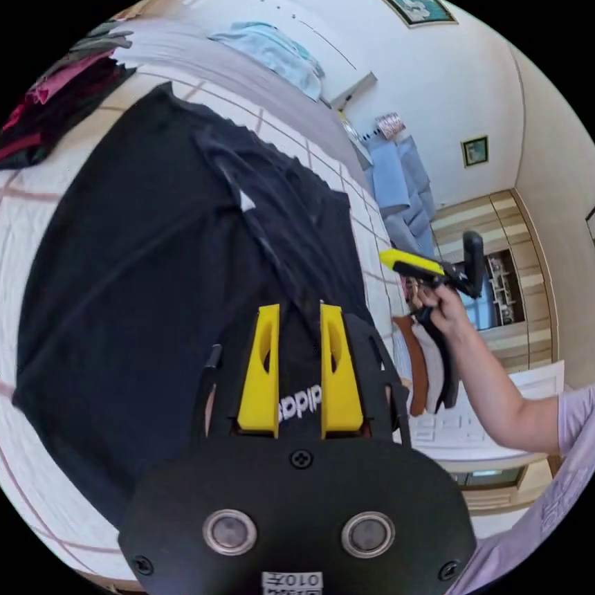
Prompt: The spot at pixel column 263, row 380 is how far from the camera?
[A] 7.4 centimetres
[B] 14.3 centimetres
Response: A

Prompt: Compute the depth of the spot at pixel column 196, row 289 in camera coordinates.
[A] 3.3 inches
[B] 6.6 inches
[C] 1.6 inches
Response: B

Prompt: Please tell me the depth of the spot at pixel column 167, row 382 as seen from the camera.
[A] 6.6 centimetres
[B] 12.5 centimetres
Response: B

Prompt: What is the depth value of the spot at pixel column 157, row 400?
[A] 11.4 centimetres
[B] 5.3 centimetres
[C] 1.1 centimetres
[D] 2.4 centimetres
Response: A

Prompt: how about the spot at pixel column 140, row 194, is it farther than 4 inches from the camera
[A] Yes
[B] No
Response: A

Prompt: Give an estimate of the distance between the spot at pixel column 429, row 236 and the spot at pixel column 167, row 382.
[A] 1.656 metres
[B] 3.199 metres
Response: B

